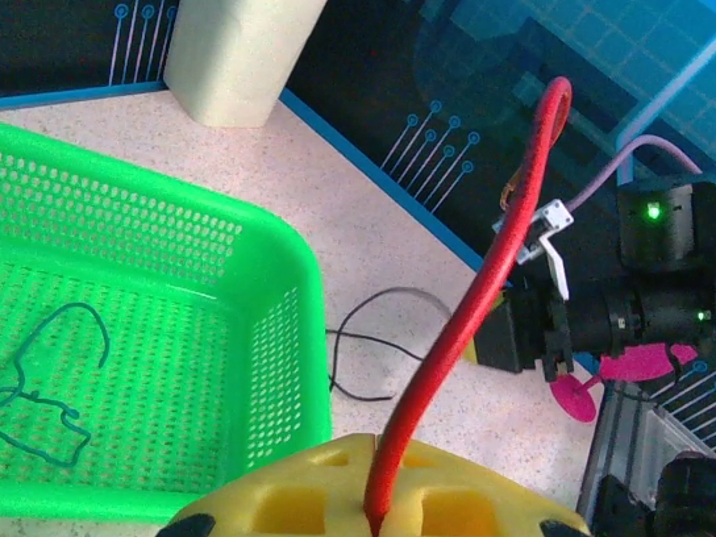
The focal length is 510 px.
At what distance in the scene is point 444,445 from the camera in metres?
0.500

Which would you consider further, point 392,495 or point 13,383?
point 13,383

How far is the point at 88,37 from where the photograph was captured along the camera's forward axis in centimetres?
58.0

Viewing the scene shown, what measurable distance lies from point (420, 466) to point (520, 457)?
51.7 cm

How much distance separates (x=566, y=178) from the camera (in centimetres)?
69.3

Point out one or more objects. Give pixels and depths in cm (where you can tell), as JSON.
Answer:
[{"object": "red cable", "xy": [474, 295]}, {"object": "green basket", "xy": [278, 344], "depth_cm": 41.6}, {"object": "dark green cable", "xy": [20, 396]}]

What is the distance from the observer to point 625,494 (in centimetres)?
56.5

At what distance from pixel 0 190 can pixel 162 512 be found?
28.4cm

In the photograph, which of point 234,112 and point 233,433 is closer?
point 233,433

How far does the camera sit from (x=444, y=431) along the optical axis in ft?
1.680

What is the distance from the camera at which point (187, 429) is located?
0.388m

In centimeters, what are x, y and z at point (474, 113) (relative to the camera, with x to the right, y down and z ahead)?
(16.6, -21.9, 72.5)

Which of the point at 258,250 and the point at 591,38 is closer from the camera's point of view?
the point at 258,250

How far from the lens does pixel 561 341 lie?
0.374 m

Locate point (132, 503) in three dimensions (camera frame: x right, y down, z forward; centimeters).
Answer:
(-11.2, 11.7, 25.3)

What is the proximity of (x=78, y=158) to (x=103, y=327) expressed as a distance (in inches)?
5.07

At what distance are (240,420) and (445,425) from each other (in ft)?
0.716

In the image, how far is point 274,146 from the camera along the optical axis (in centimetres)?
71.3
